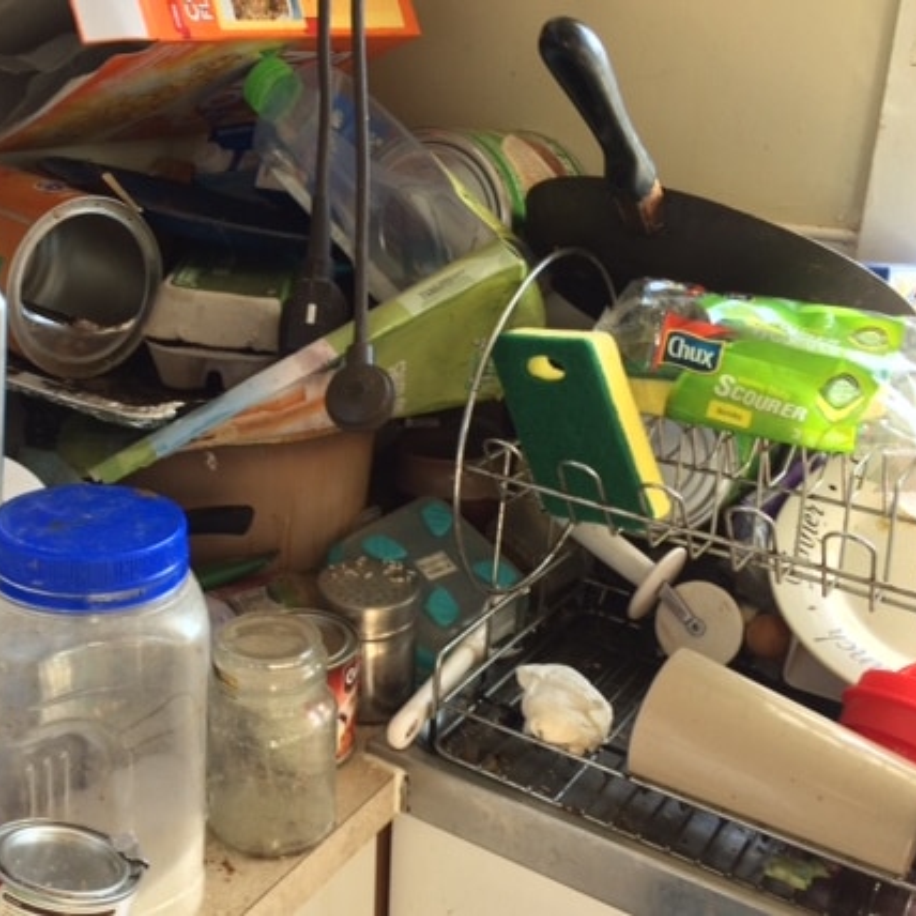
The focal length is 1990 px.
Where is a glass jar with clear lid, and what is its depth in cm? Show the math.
Location: (270, 737)
Endpoints: (268, 613), (272, 857)
Size in the image = √((272 - 268)² + (857 - 613)²) = 244 px
True size ≈ 15.2 cm
Depth = focal length × true size / size in the image = 1990 × 15.2 / 244 = 124.0 cm
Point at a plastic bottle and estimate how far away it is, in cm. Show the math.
Location: (394, 176)
Endpoints: (251, 71), (454, 260)
Size in the image = √((454 - 251)² + (260 - 71)²) = 277 px
True size ≈ 20.1 cm
Depth = focal length × true size / size in the image = 1990 × 20.1 / 277 = 144.4 cm
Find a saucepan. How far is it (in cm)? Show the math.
Location: (664, 215)
Endpoints: (540, 52), (912, 313)
Size in the image = √((912 - 540)² + (313 - 52)²) = 454 px
True size ≈ 31.1 cm
Depth = focal length × true size / size in the image = 1990 × 31.1 / 454 = 136.3 cm
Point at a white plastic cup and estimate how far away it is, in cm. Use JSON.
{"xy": [780, 765], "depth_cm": 120.0}
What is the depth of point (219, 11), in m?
1.352
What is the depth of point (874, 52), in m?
1.451
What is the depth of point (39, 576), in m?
1.099
